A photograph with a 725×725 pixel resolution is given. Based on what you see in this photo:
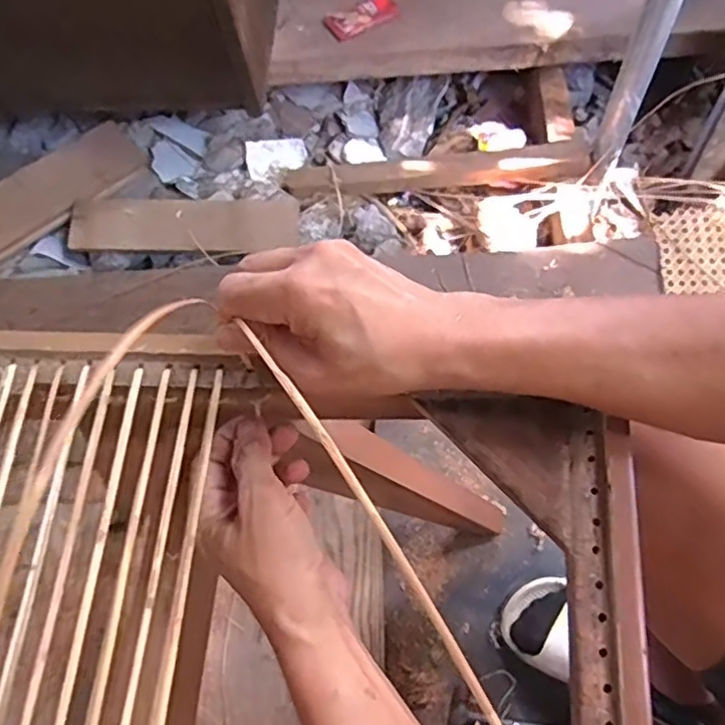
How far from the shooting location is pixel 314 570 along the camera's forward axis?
333mm

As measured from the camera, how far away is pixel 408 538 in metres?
0.751

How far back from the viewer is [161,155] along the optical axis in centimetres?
133.1

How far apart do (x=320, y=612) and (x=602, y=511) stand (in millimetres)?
155

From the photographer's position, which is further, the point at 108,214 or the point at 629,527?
the point at 108,214

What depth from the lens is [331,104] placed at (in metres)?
1.373

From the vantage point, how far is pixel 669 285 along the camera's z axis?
882 millimetres

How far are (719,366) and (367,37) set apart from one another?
109.4cm

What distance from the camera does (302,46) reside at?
3.929 ft

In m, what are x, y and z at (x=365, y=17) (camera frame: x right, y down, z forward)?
(0.010, -0.625, 1.206)

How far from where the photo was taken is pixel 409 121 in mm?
1287

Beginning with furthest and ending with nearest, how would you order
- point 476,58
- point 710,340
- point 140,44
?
point 476,58 → point 140,44 → point 710,340

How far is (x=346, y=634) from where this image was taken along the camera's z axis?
316mm

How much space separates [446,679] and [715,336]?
54.9cm

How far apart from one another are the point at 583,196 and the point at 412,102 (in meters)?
0.447

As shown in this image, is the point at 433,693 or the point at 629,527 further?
the point at 433,693

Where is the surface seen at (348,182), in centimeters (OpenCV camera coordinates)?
(-2.0, -32.4, 118.3)

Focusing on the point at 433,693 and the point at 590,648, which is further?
the point at 433,693

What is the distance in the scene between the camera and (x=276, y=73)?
1.202 metres

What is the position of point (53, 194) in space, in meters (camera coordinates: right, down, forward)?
(-0.539, -0.292, 1.195)

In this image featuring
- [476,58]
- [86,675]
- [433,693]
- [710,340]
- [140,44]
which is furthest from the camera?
[476,58]

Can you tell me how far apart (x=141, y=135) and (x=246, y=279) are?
114.7cm

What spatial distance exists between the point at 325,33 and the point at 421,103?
22.3 centimetres
